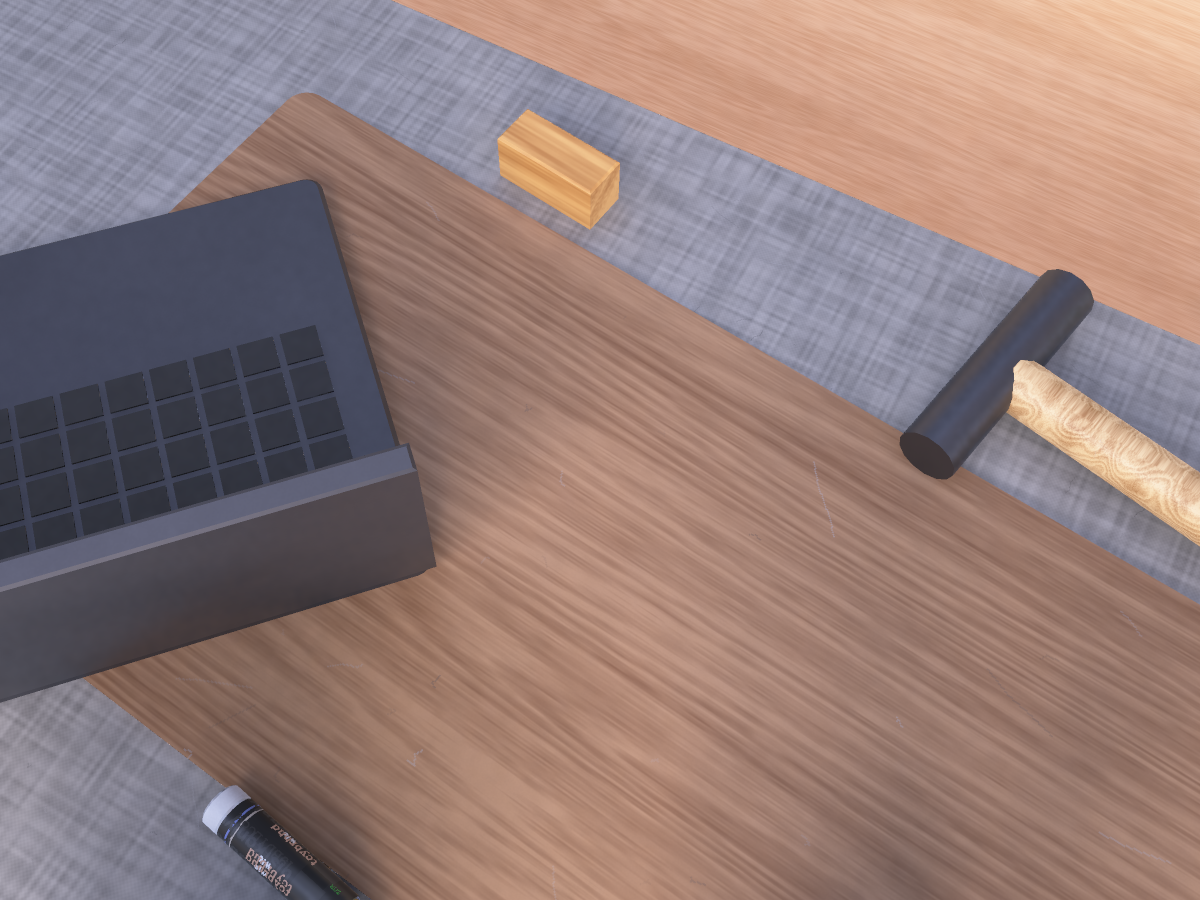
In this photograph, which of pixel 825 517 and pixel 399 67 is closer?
pixel 825 517

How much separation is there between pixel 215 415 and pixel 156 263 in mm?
87

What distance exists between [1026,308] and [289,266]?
1.074ft

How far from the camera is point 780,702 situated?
0.509 metres

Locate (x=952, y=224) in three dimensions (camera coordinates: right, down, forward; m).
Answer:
(0.292, -0.187, 1.073)

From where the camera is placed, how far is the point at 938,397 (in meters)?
0.549

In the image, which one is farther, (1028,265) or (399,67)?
(1028,265)

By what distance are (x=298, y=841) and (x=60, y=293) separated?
10.62 inches

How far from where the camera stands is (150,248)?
1.930 feet

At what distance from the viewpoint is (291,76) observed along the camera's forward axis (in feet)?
2.149

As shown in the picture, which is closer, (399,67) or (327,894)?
(327,894)

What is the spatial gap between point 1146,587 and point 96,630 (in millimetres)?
404

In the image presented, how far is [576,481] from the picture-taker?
552 millimetres

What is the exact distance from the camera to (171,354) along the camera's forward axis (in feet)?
1.848

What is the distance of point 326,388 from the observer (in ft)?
1.823

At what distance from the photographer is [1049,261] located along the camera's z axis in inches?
41.40

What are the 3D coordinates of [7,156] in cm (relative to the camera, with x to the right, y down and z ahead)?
(-28.8, -14.2, 62.9)
